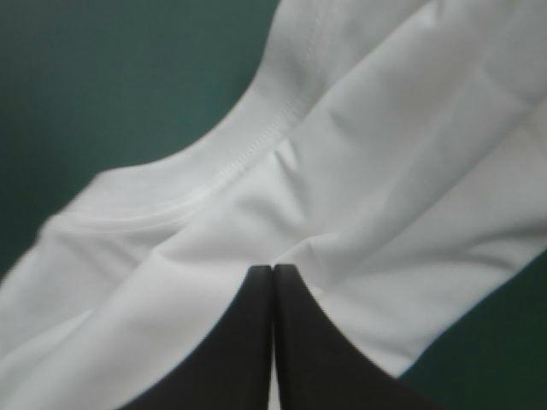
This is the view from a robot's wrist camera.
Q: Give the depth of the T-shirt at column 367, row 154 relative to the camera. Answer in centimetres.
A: around 21.2 cm
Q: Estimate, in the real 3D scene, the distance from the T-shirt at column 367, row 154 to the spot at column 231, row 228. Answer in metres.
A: around 0.078 m
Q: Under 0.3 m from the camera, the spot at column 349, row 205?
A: yep
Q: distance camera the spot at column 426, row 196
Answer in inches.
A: around 8.5 in
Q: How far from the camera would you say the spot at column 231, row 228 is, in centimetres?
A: around 19.5 cm
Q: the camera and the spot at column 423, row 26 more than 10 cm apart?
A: yep
